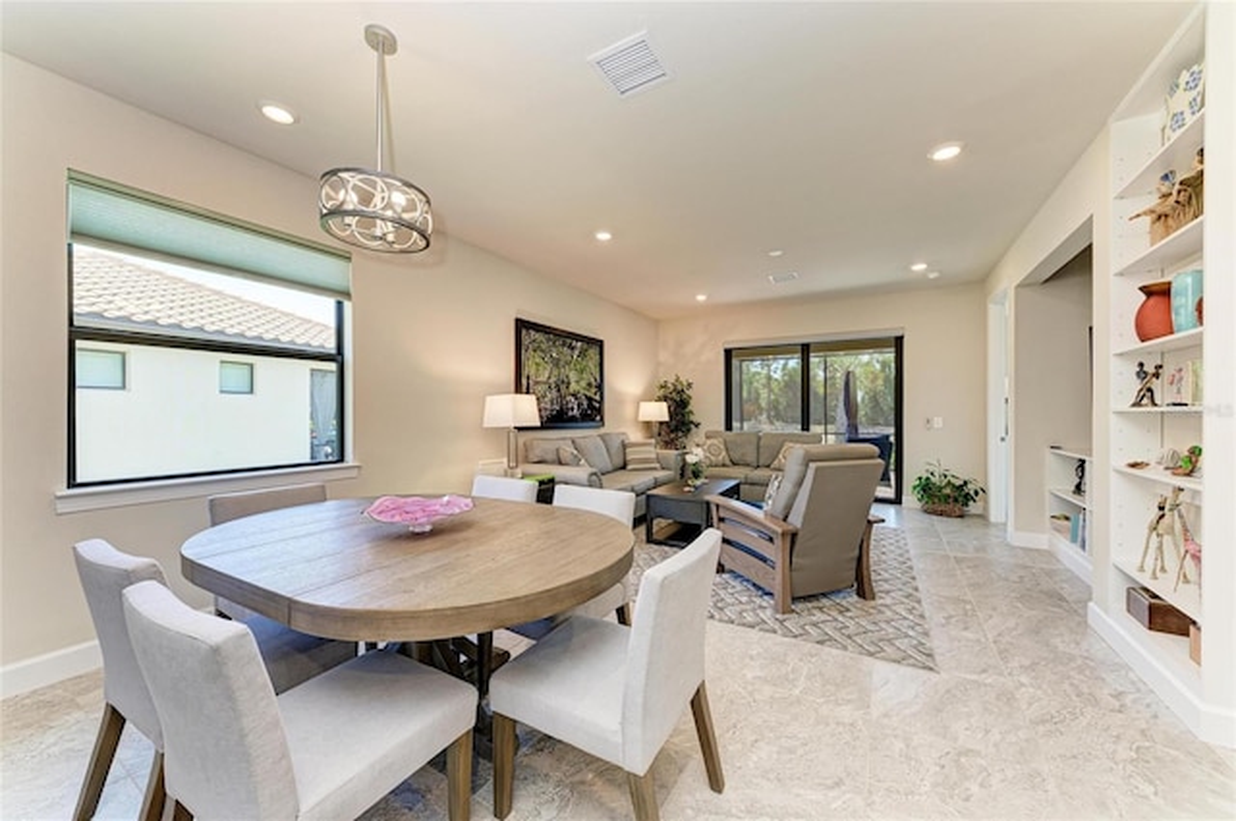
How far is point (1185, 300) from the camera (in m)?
1.98
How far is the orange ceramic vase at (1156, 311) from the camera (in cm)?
217.8
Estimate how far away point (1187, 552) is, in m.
2.12
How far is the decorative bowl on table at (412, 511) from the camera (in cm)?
179.2
